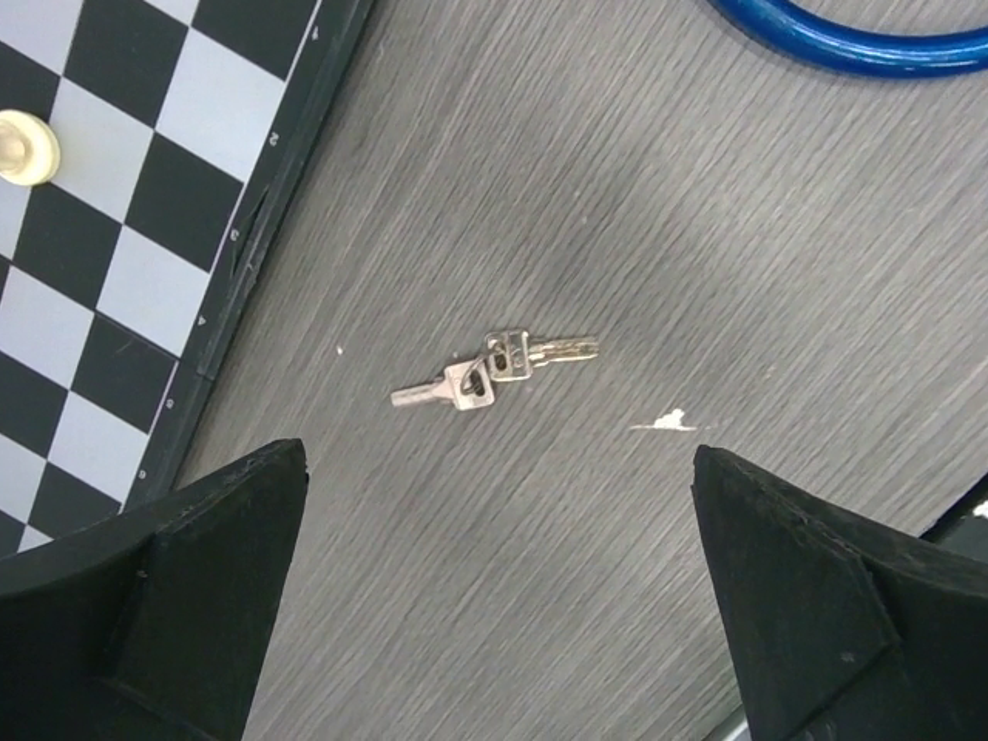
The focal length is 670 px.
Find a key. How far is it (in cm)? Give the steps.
Location: (462, 386)
Opposite edges: (390, 399), (489, 381)
Size in the image = √((489 − 390)² + (399 − 381)²) = 101 px
Actual size ≈ 4.0 cm
Depth = focal length × actual size / size in the image = 670 × 4.0 / 101 = 26.5 cm
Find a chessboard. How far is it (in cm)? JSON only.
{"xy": [34, 392], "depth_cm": 25.9}
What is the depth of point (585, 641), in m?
0.278
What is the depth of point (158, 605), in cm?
8.7
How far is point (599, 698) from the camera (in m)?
0.285
